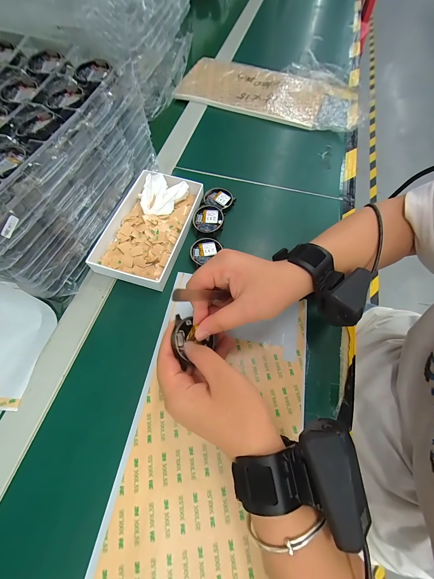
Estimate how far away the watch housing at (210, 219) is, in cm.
34.0
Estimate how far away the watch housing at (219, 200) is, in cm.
36.7
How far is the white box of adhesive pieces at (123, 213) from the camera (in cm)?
32.9
